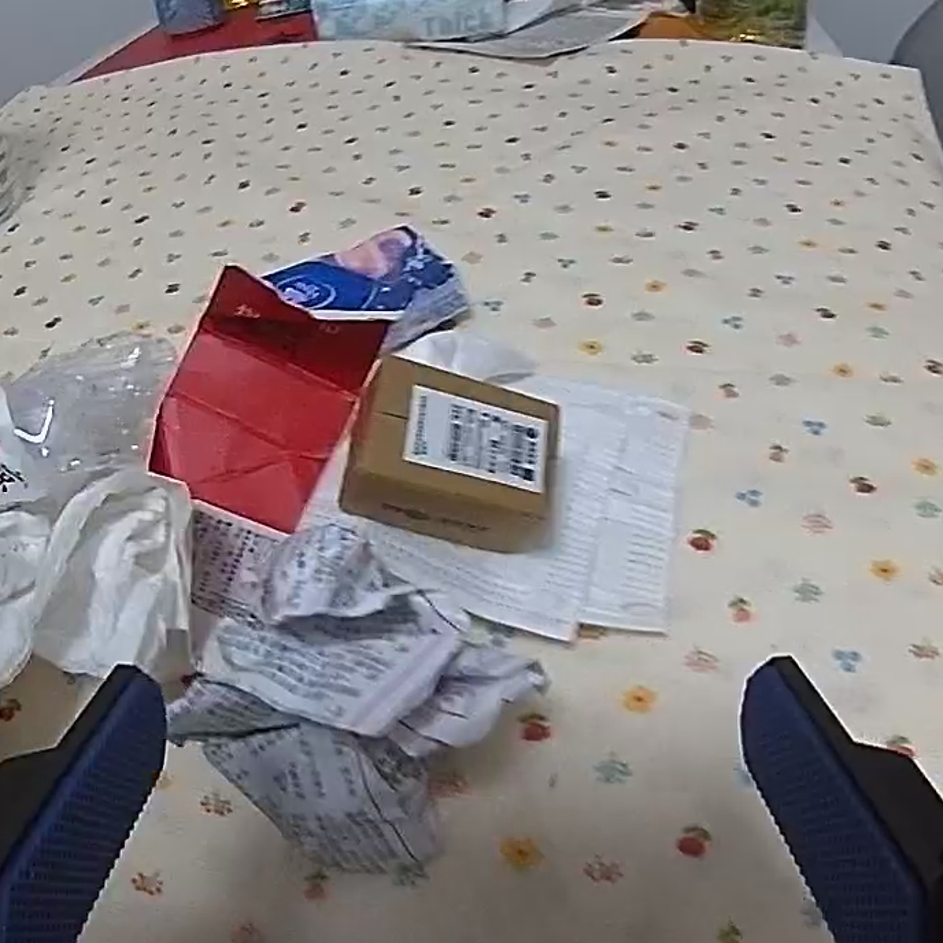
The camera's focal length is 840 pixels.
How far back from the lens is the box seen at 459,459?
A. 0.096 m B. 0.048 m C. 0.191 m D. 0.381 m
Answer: C
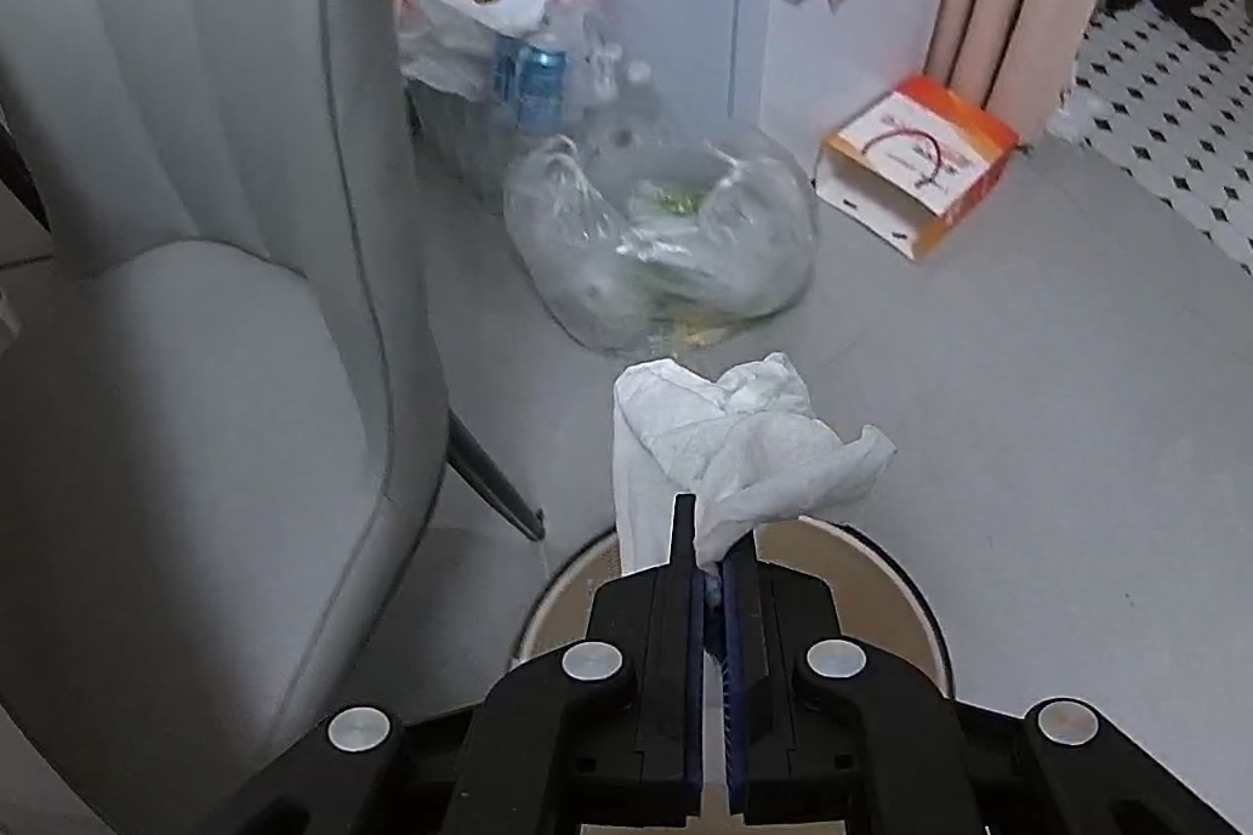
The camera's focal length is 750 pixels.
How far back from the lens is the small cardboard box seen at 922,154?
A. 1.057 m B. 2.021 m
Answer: A
